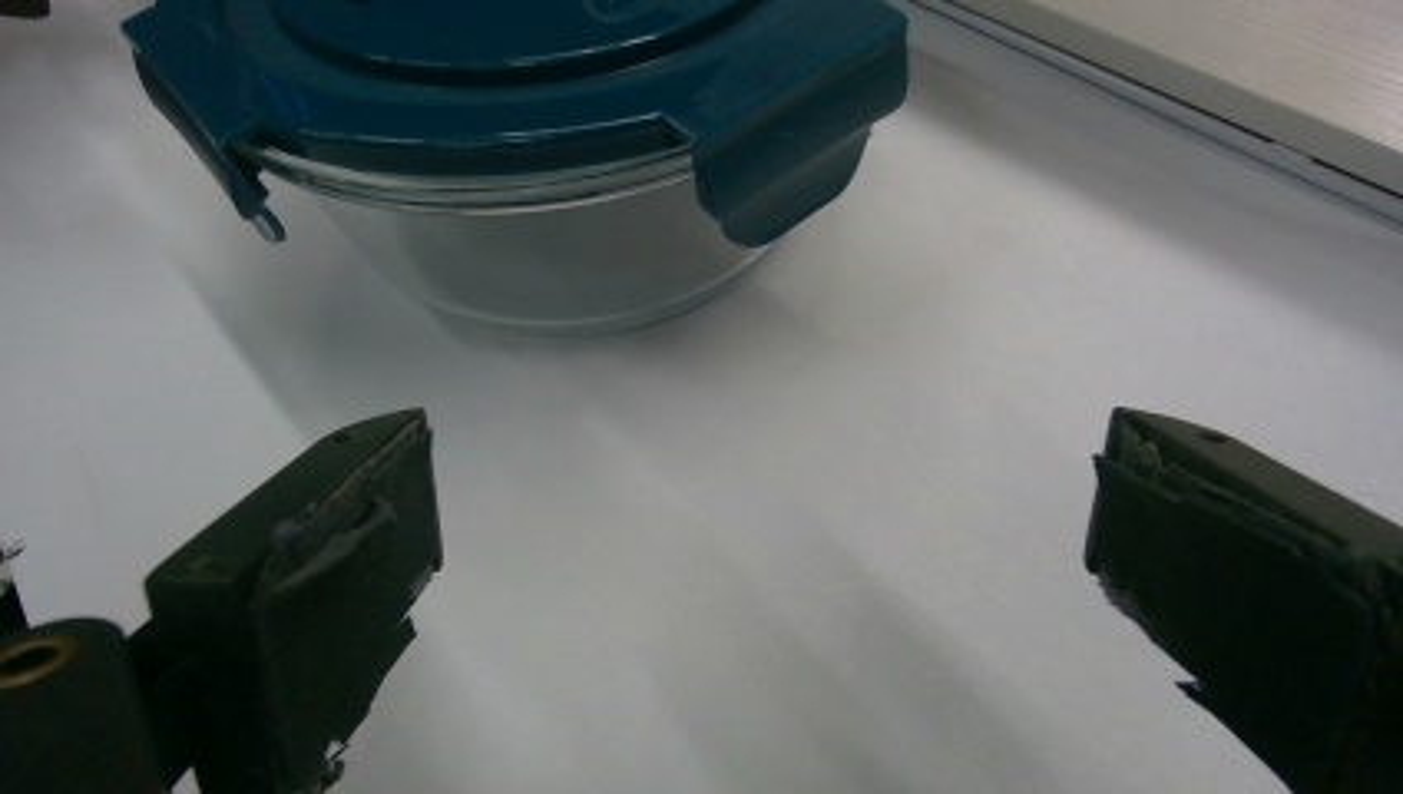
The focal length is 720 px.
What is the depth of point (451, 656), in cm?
13.4
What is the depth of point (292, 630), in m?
0.061
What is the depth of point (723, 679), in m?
0.130
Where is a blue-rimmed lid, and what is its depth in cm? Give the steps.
Position in the image: (388, 87)
Opposite edges: (173, 122), (871, 122)
Size in pixels = 871 - 173 = 698 px
Physical size: about 12.4 cm
Distance from the camera = focal length * physical size / size in pixels = 720 * 12.4 / 698 = 12.8 cm
